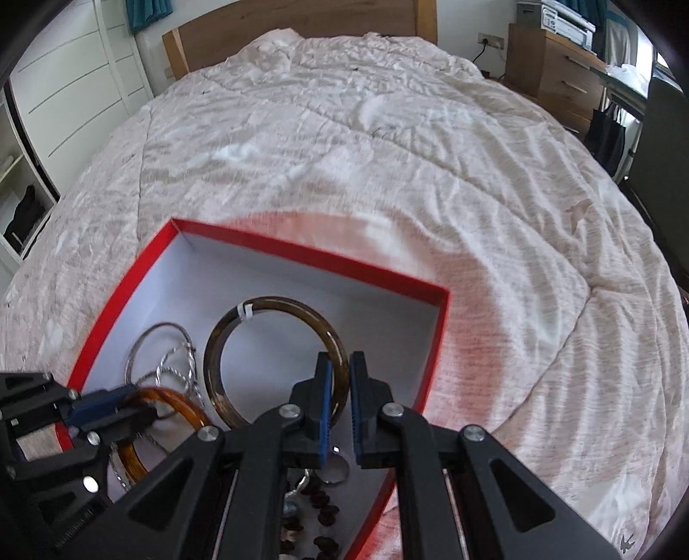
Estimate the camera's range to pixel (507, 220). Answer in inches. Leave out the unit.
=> 6.9
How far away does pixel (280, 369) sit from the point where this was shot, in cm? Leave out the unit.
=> 14.1
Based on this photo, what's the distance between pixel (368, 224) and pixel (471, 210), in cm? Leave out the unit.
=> 8.8
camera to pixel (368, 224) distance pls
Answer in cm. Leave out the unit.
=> 17.3
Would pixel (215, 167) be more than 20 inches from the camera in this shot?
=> No.
